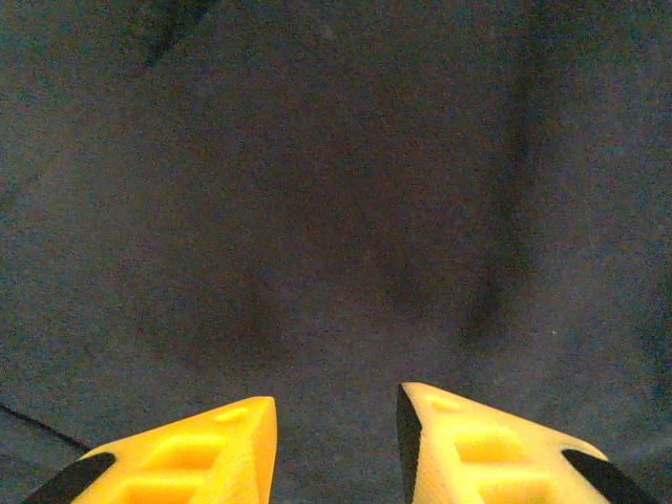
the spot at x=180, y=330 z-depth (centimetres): 11
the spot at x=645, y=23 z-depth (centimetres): 9
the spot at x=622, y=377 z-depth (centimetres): 13
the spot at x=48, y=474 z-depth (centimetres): 13
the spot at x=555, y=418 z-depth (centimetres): 13
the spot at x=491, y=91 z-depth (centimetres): 10
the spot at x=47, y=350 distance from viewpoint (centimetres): 12
